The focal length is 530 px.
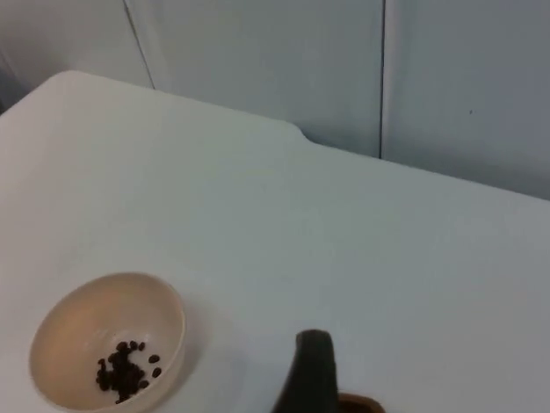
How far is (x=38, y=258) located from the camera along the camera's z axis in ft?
2.175

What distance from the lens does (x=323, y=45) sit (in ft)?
2.202

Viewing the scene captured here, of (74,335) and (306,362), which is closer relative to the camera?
(306,362)

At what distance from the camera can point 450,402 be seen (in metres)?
0.477

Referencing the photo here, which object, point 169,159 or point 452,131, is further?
point 169,159

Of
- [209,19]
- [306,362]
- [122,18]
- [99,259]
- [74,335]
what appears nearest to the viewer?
[306,362]

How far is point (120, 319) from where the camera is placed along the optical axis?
1.841 ft

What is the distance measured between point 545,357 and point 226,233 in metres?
0.363

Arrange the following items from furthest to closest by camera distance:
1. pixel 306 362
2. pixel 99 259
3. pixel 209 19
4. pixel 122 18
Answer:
pixel 122 18
pixel 209 19
pixel 99 259
pixel 306 362

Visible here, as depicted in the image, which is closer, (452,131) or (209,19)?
(452,131)

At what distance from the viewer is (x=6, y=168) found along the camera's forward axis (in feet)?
2.621

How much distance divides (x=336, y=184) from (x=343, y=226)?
0.074 m

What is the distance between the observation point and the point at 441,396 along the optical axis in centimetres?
48.2

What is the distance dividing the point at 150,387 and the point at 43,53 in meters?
0.756

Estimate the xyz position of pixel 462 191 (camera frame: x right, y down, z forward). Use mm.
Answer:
(227, -18, 654)

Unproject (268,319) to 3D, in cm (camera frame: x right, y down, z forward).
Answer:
(-0.7, 11.9, 56.0)

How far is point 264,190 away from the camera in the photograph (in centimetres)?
69.9

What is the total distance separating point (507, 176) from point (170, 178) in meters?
0.438

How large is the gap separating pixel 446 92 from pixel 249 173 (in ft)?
0.877

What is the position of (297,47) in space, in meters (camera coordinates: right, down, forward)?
(0.029, -0.202, 0.692)

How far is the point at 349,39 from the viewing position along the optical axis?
0.648 metres

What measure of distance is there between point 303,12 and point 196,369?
429mm

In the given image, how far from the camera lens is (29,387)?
0.540 metres
